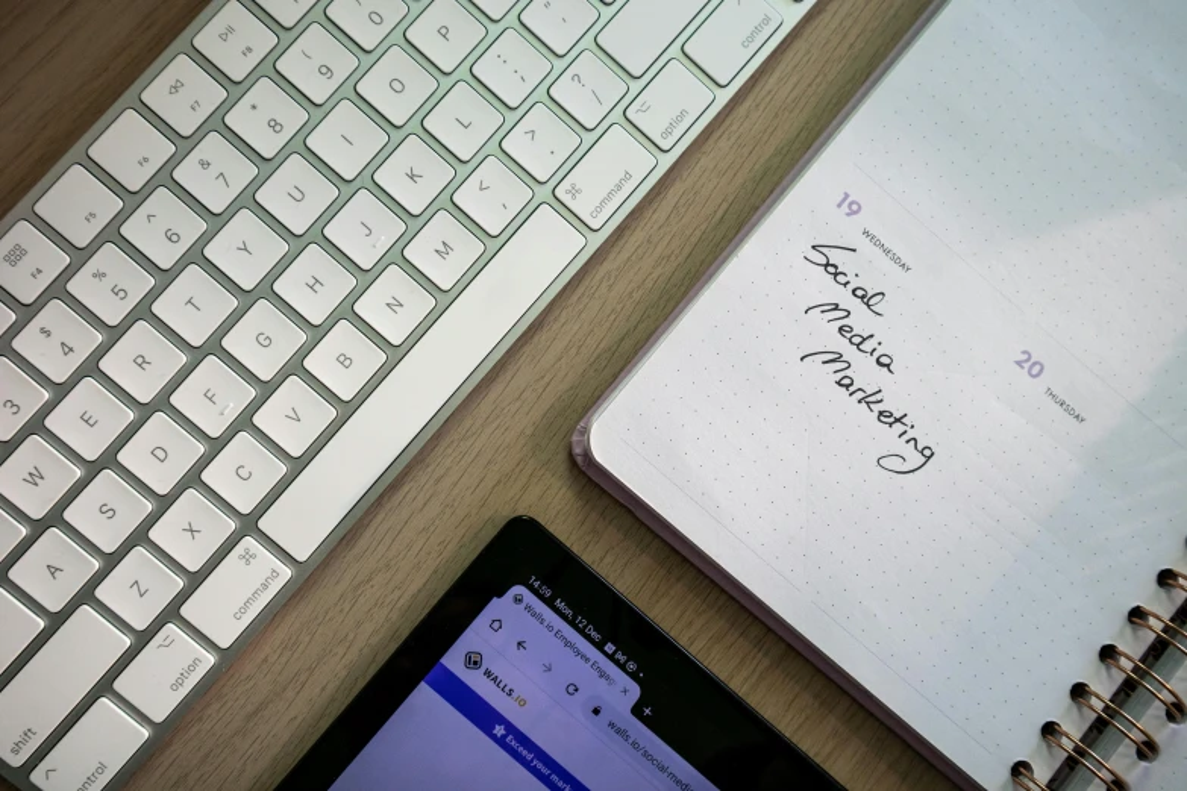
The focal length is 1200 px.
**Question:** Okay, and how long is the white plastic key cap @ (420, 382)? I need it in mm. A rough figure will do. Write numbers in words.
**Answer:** One hundred nine millimetres

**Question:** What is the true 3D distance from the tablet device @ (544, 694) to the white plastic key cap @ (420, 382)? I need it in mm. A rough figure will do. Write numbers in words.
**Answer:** Eighty-five millimetres

